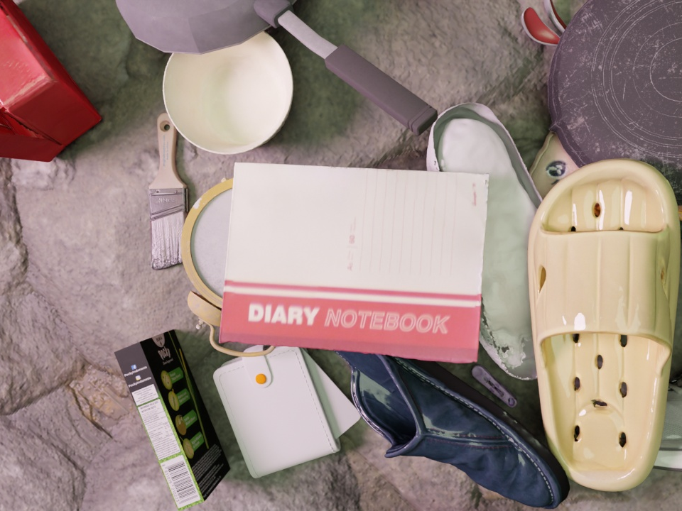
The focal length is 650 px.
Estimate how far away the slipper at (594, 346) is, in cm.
49.2
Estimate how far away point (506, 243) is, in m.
0.531
